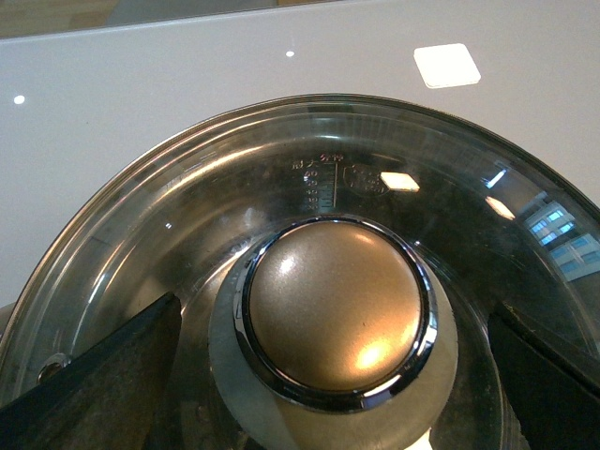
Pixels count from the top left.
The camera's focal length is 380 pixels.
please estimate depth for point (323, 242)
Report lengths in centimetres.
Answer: approximately 8.8 centimetres
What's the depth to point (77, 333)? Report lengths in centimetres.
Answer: approximately 14.5 centimetres
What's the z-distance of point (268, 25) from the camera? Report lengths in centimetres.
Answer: approximately 46.6 centimetres
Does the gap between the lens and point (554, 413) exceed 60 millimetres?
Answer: yes
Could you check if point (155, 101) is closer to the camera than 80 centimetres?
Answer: yes
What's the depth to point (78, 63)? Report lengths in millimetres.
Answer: approximately 454 millimetres
